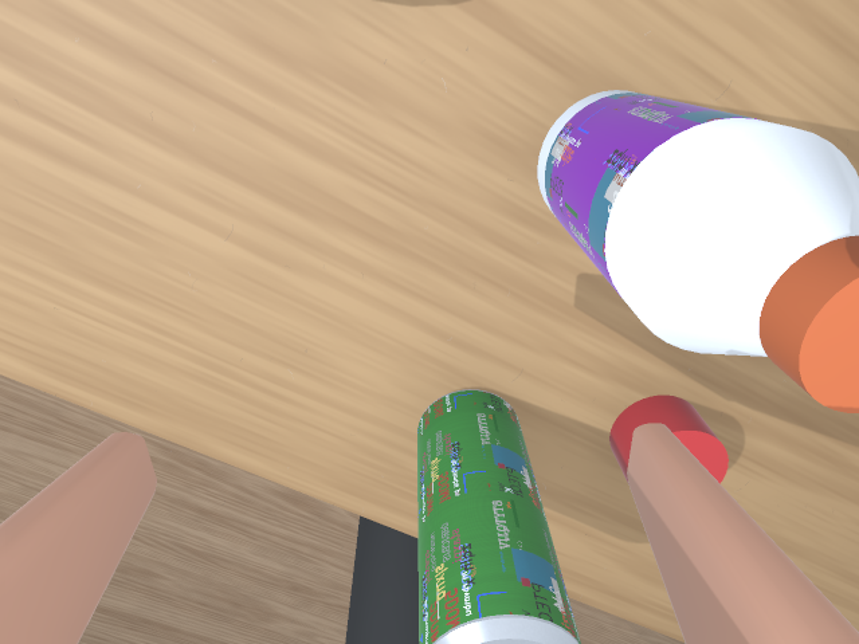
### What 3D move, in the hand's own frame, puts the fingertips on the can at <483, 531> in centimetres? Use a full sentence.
For the jaws to reach the can at <483, 531>, they need to travel 2.5 centimeters to the right, 9.2 centimeters down and 7.2 centimeters forward.

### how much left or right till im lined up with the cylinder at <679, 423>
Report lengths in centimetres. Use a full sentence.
Measured sideways from the fingers, the position of the cylinder at <679, 423> is 12.4 centimeters to the right.

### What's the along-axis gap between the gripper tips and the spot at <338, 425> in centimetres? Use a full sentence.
The spot at <338, 425> lies ahead of the gripper tips, along the gripper axis, by 16.5 centimeters.

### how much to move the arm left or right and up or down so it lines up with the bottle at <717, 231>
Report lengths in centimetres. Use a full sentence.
Lining up the fingers on the bottle at <717, 231> means moving them 6.8 centimeters to the right and 2.7 centimeters up.

